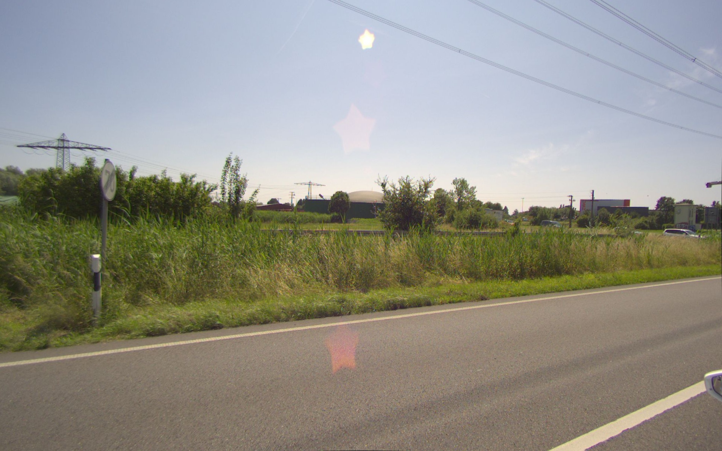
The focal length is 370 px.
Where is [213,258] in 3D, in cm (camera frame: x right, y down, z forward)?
(-320, 62, 788)

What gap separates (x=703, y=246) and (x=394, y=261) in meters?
21.6

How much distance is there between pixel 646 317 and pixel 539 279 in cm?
385

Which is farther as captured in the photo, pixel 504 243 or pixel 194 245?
pixel 504 243

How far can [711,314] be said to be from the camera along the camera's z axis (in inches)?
274

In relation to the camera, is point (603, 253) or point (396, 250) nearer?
point (396, 250)

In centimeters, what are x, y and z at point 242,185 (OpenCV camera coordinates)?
(-532, -178, 1625)

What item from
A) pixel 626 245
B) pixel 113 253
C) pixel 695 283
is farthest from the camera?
pixel 626 245

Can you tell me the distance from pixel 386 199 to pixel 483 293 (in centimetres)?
1231

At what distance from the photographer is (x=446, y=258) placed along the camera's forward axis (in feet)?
38.6

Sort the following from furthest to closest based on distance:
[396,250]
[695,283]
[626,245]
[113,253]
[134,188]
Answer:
1. [626,245]
2. [134,188]
3. [695,283]
4. [396,250]
5. [113,253]

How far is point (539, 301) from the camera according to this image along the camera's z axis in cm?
776

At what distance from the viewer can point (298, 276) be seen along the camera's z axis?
913cm

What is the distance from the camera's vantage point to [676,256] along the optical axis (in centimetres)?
1776

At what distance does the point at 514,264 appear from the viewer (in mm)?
11840

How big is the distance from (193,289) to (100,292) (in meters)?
2.30

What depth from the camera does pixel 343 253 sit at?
384 inches

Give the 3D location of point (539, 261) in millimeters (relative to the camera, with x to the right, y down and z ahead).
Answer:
(5866, 1056, 12381)

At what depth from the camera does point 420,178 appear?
20366 mm

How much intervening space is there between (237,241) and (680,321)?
867 centimetres

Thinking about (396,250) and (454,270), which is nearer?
(396,250)

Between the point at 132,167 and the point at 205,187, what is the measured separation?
8.91ft

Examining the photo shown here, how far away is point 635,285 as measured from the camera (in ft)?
34.9
